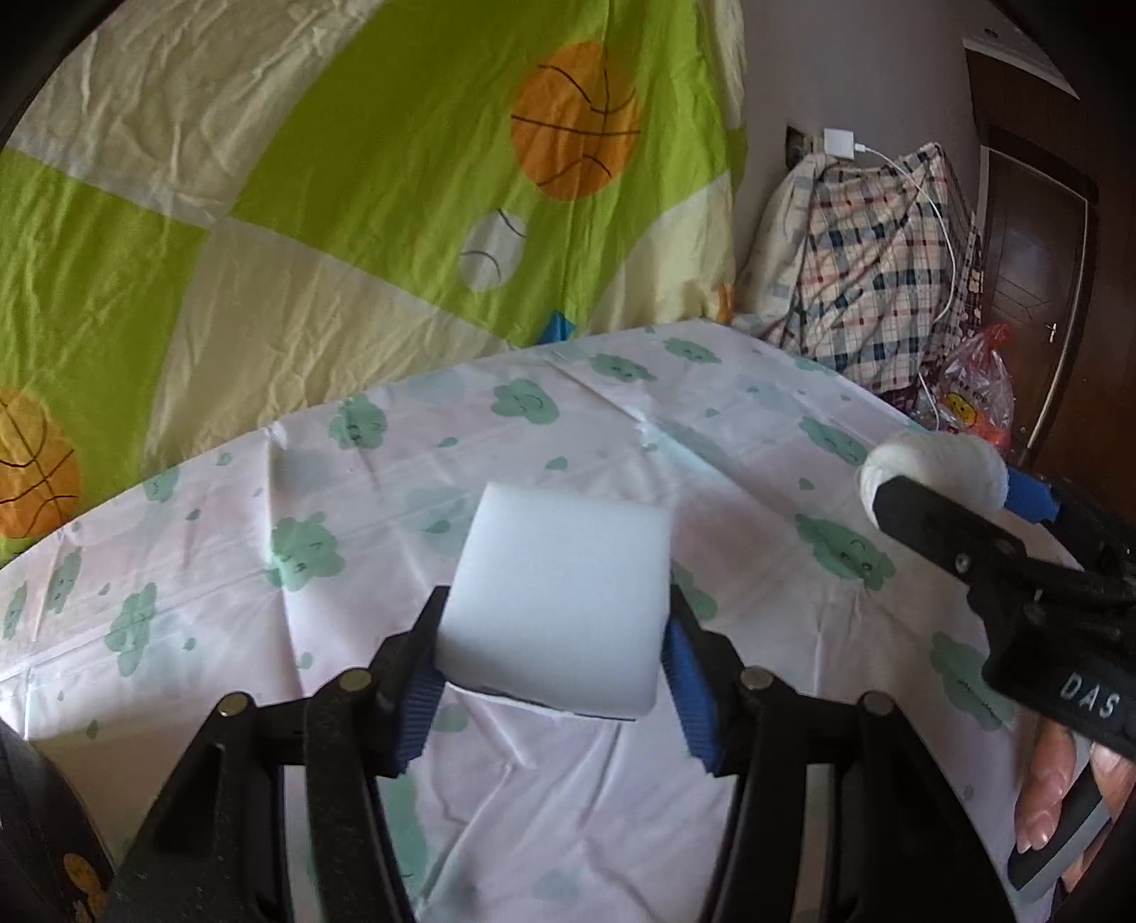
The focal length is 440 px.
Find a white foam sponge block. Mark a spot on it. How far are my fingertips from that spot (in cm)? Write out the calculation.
Where the fingertips would meet: pixel (554, 598), depth ≈ 13.1 cm
White foam sponge block: pixel (558, 607), depth ≈ 9.9 cm
Forward = object depth - fingertip depth = 9.9 - 13.1 = -3.2 cm
Right of the fingertips ≈ 0.1 cm
Down from the fingertips ≈ -0.6 cm
Distance = sqrt(forward^2 + right^2 + down^2) = sqrt((-3.2)^2 + 0.1^2 + (-0.6)^2) = 3.3 cm
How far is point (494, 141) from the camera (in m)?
0.259
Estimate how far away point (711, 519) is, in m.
0.214
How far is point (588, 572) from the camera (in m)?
0.105
